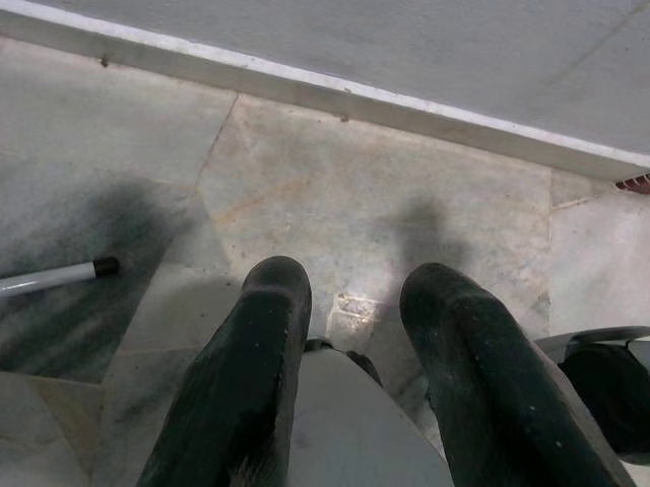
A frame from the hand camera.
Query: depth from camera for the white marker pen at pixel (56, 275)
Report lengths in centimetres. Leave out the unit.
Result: 60.3
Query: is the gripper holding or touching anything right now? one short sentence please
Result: no, the gripper's dark fingers are open with nothing between them.
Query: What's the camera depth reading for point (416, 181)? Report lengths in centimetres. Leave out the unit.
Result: 71.4
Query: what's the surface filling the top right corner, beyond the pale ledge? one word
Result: wall
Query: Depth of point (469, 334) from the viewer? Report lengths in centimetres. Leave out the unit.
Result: 6.8
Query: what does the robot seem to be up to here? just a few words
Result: probably reaching to pick up a pen
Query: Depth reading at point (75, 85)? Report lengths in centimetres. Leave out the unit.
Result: 66.0
